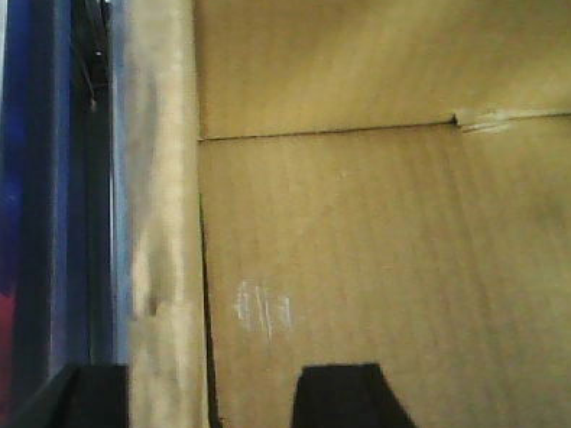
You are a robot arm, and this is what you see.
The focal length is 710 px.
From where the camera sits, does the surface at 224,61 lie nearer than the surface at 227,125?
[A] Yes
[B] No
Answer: A
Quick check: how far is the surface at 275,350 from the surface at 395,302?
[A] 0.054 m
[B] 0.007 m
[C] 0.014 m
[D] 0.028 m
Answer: A
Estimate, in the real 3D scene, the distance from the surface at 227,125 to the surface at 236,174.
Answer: 0.023 m
